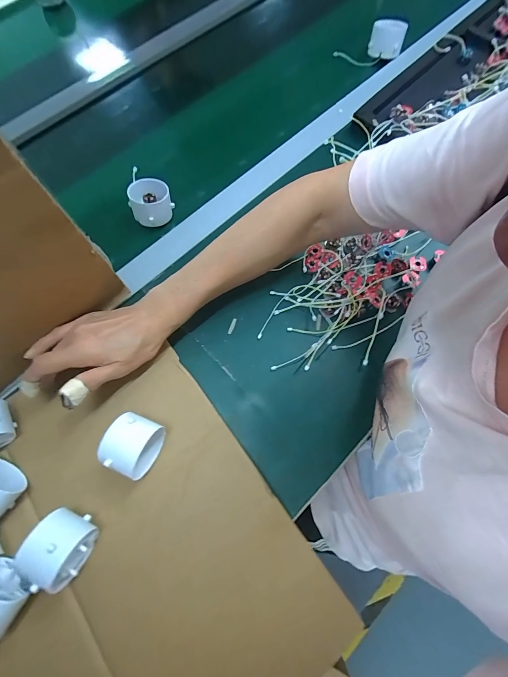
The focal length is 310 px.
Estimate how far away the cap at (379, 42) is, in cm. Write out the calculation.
Edge pixels: (351, 64), (407, 23)
True span: about 11.4 cm
Span in pixels = sqrt((407 - 351)^2 + (64 - 23)^2) = 69 px
Distance from the camera = focal length * true span / span in pixels = 310 * 11.4 / 69 = 51.2 cm
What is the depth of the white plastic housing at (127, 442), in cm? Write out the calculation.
Edge pixels: (144, 417), (117, 472)
True span: about 5.6 cm
Span in pixels = sqrt((144 - 117)^2 + (472 - 417)^2) = 61 px
Distance from the camera = focal length * true span / span in pixels = 310 * 5.6 / 61 = 28.5 cm
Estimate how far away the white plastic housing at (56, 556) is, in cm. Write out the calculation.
Edge pixels: (90, 515), (30, 591)
True span: about 7.9 cm
Span in pixels = sqrt((90 - 30)^2 + (591 - 515)^2) = 97 px
Distance from the camera = focal length * true span / span in pixels = 310 * 7.9 / 97 = 25.2 cm
